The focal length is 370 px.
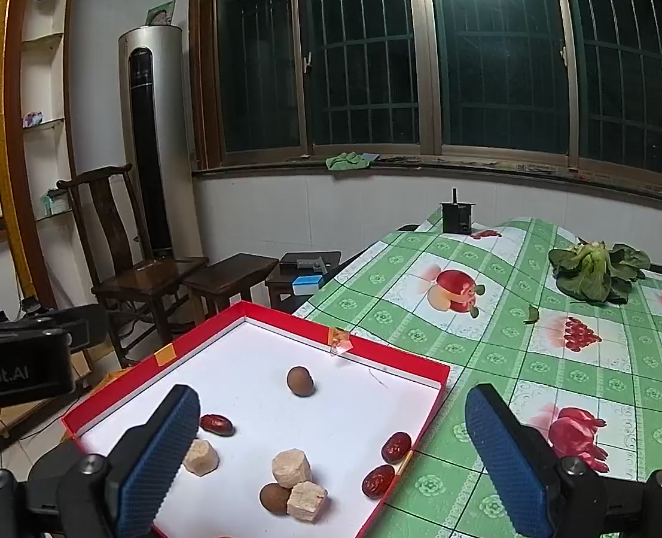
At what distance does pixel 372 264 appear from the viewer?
0.532 meters

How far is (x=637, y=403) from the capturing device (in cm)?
25.4

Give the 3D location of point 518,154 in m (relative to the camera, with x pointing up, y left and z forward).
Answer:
(0.479, -0.764, 1.319)

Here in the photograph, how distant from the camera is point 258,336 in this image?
0.407 m

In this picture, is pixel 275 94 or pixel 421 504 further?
pixel 275 94

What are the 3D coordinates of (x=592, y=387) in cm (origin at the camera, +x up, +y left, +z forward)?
(-11.7, -26.8, 29.3)

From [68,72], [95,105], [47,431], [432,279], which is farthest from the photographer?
[95,105]

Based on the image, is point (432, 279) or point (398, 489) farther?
point (432, 279)

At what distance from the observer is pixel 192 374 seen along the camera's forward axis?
0.344 meters

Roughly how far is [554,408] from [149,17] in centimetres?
236.7

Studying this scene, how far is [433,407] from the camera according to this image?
0.292 m

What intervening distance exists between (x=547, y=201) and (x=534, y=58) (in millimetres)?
625

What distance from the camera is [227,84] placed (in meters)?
1.882

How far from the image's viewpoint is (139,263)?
5.389 ft

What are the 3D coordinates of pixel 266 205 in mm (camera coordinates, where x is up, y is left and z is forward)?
(325, 328, 1845)

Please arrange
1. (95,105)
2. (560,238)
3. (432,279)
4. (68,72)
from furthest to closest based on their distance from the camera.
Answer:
(95,105)
(68,72)
(560,238)
(432,279)

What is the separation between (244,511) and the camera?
8.04 inches

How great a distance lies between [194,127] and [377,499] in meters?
2.096

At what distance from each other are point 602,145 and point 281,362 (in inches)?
61.17

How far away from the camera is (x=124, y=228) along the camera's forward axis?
1.634m

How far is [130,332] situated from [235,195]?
952 mm

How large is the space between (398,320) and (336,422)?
17.8 centimetres

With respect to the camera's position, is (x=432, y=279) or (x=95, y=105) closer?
(x=432, y=279)
